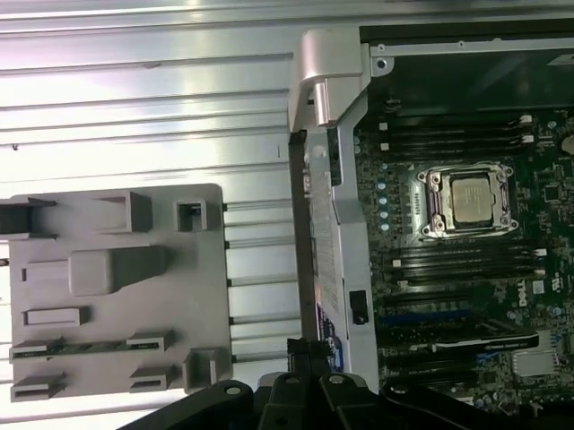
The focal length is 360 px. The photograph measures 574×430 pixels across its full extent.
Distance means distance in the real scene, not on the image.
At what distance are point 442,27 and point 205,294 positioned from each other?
0.30m

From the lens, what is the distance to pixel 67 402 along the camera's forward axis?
360mm

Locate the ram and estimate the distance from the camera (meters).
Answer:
(85, 346), 0.351 meters

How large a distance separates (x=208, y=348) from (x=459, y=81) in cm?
33.4

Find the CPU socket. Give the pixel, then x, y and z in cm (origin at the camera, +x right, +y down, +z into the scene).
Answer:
(471,200), at (18.8, -2.0, 35.8)

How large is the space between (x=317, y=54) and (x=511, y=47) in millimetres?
122

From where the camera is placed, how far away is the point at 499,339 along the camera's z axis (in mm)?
291

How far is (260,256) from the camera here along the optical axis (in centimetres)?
37.4

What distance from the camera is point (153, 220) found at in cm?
36.5

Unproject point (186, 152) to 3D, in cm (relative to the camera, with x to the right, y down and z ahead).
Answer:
(-10.5, -7.2, 37.6)

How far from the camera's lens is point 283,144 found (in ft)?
1.25

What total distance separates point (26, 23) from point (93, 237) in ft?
0.79

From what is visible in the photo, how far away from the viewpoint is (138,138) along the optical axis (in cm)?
37.5

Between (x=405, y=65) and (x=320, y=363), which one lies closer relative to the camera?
(x=320, y=363)

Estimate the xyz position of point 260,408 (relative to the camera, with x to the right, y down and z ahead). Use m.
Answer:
(-0.008, 0.059, 0.111)

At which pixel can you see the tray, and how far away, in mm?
(207,270), 366 mm

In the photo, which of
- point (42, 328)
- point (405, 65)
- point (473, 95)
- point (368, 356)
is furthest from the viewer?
point (42, 328)

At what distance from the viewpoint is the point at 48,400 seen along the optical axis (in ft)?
1.18

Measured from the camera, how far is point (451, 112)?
1.202 ft

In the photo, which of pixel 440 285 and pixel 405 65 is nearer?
pixel 405 65
